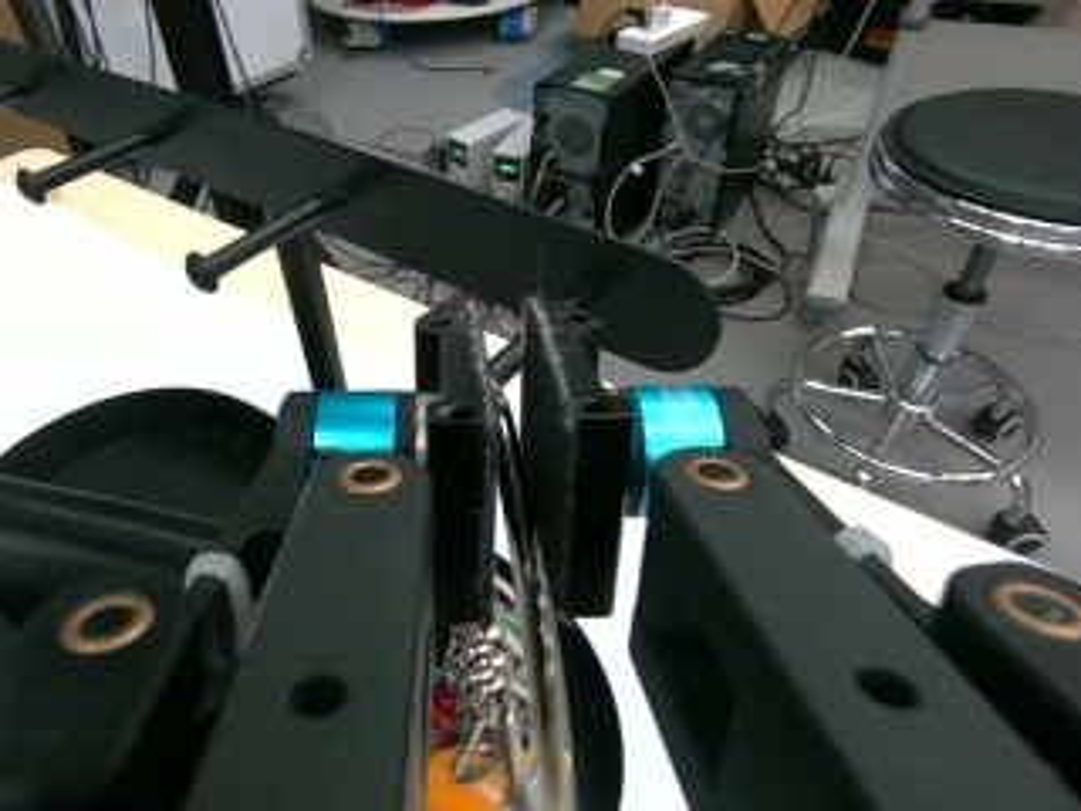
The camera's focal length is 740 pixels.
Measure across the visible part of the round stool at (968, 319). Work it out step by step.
Physical size ≈ 54.6 cm
Opposite edges: (908, 477), (1056, 92)
Apparent size = sqrt((1056 - 908)^2 + (477 - 92)^2) = 412 px
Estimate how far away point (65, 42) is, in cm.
113.3
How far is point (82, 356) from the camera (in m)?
0.43
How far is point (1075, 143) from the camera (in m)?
0.77
